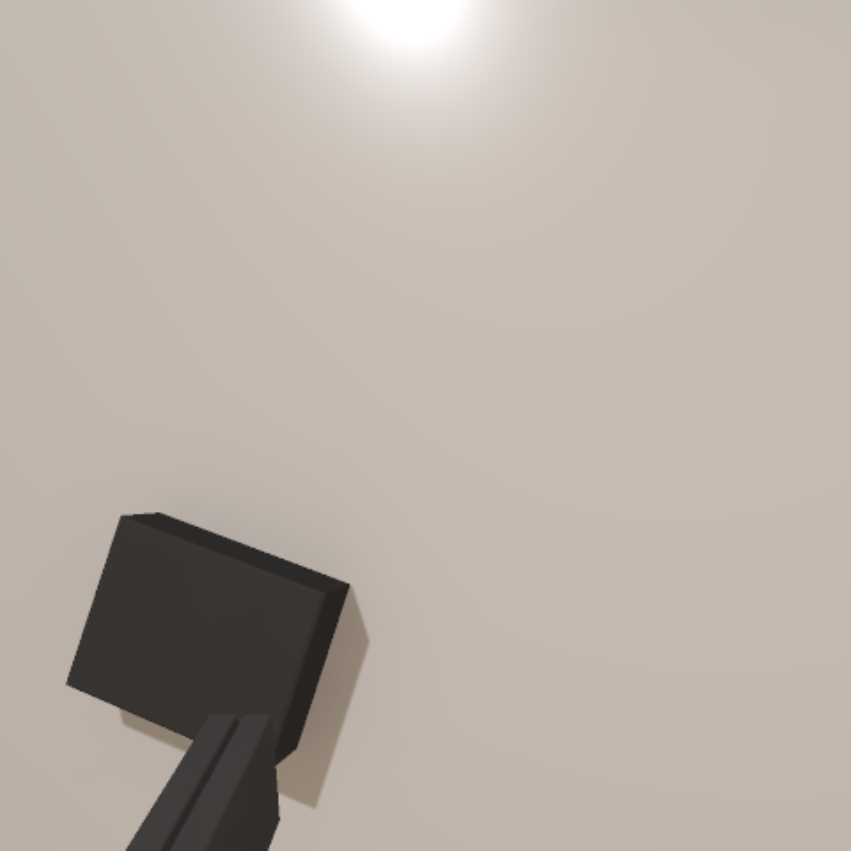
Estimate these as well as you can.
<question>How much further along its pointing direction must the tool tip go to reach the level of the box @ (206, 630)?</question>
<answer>8.0 cm</answer>
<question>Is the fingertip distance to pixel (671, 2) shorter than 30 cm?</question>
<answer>yes</answer>
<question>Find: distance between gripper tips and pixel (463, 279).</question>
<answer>14.2 cm</answer>
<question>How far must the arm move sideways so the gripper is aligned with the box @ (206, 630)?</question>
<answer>left: 3.8 cm</answer>
